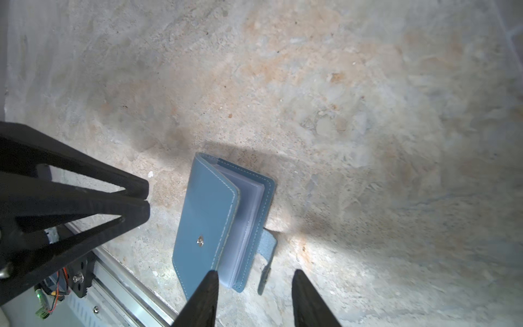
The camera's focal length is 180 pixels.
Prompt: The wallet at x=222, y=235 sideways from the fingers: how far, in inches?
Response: left by 0.7 in

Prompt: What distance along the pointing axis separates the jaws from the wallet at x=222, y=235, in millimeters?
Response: 30 mm

